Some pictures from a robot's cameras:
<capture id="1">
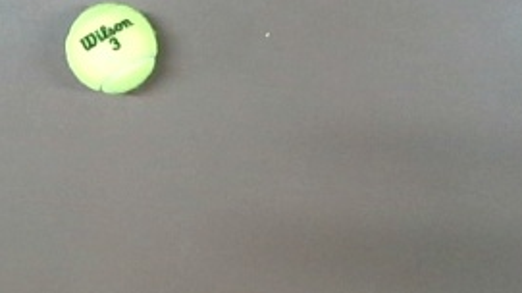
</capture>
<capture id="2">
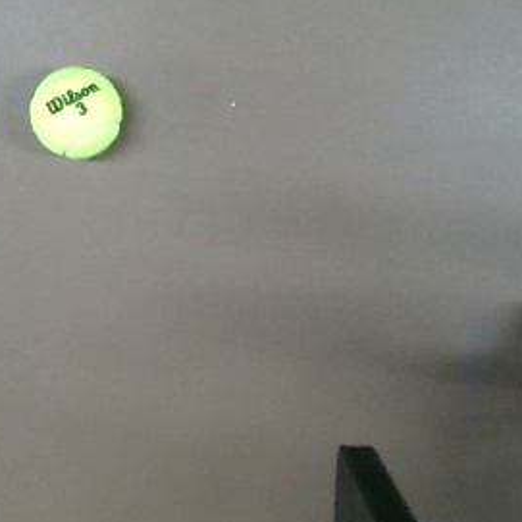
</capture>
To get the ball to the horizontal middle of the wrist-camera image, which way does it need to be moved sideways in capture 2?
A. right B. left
A. right
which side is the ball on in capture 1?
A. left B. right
A. left
